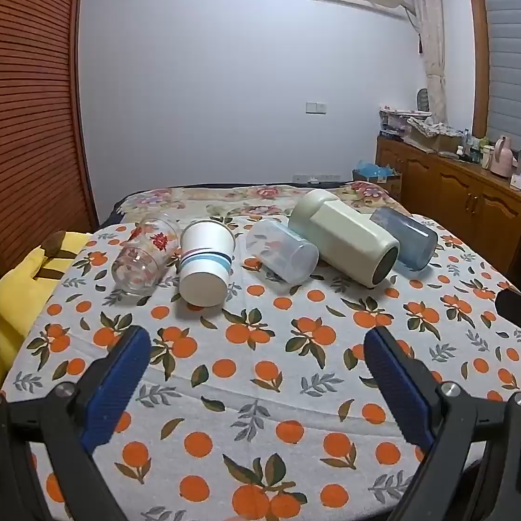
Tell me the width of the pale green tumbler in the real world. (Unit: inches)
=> 3.0
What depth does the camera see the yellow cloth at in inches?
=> 15.5
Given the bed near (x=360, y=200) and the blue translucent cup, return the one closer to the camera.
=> blue translucent cup
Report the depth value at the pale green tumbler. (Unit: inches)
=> 13.0
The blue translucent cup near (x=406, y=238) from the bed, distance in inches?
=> 42.6
